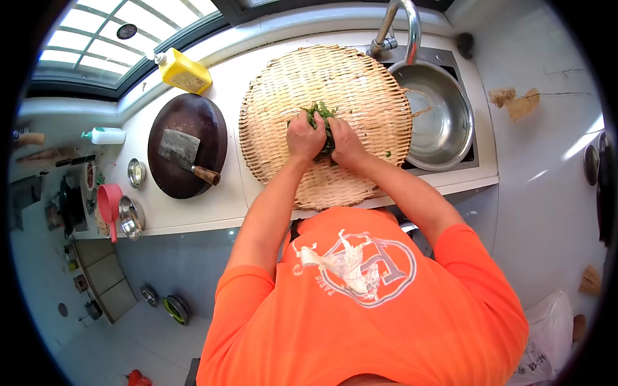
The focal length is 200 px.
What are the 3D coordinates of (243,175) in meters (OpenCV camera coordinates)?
(-0.212, -0.064, 0.594)

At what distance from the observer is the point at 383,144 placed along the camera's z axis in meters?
0.525

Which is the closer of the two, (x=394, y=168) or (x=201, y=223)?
(x=394, y=168)

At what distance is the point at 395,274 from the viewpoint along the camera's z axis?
21.8 centimetres

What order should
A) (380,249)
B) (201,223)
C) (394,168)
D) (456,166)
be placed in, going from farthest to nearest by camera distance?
(201,223)
(456,166)
(394,168)
(380,249)

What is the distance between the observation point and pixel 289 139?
1.570 ft

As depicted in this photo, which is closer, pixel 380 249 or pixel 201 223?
pixel 380 249

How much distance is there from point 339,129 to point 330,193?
7.37 inches

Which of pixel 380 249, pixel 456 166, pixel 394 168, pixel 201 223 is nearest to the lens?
pixel 380 249

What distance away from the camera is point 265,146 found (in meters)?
0.562

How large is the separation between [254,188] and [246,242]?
30.0 cm

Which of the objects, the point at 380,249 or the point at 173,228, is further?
the point at 173,228

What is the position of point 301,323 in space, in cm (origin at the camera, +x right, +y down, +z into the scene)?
(-1.0, 13.5, 17.8)

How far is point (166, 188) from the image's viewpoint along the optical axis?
0.573 meters

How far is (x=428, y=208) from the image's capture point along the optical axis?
1.068 feet

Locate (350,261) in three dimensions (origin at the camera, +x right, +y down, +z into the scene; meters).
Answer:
(0.058, 0.098, 0.285)

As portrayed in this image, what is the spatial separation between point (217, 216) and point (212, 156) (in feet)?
0.657

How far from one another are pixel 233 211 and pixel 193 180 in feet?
0.547

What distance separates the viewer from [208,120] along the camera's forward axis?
52.0 cm

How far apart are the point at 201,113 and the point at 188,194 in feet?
0.874

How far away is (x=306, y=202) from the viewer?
0.561 m

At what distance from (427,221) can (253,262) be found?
32.6 centimetres

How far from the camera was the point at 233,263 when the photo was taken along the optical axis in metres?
0.305
